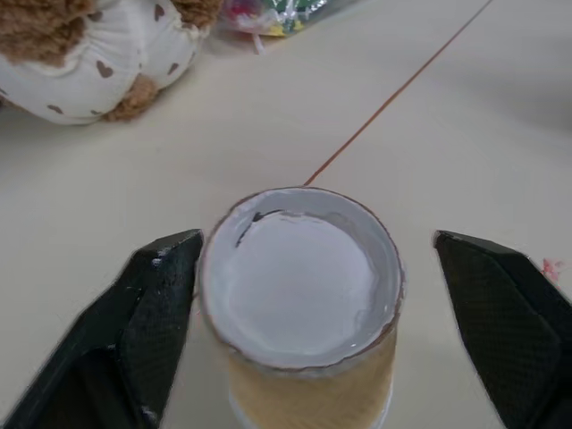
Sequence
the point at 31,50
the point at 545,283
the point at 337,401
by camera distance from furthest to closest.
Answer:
the point at 31,50 → the point at 337,401 → the point at 545,283

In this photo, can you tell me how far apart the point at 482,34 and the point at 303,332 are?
34.6 centimetres

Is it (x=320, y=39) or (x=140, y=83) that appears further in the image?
(x=320, y=39)

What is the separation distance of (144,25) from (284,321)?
232mm

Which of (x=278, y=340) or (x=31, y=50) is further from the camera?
(x=31, y=50)

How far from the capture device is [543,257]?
0.546 feet

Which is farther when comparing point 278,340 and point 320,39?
point 320,39

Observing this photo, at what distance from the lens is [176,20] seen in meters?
0.242

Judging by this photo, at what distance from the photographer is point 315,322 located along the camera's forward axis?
0.257 ft

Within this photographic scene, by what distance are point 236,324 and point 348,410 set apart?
0.045 meters

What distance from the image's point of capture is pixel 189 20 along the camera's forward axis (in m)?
0.248

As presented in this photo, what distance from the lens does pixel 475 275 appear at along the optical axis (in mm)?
79

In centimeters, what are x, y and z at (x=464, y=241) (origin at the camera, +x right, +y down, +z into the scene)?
(4.4, 0.7, 8.7)

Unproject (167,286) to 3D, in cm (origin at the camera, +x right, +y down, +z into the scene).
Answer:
(-2.6, 1.5, 7.6)

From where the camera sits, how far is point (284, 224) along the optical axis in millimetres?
93

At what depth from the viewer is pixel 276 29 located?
0.325 m

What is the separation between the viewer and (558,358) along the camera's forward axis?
5.8 cm

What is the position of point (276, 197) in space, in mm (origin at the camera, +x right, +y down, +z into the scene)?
(-2, -5, 95)

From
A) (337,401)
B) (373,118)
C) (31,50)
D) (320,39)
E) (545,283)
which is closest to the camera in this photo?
(545,283)

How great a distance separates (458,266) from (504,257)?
0.48 inches

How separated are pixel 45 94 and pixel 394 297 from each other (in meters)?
0.243

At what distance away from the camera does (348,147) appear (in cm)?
23.2

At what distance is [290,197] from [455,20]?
33.9 centimetres
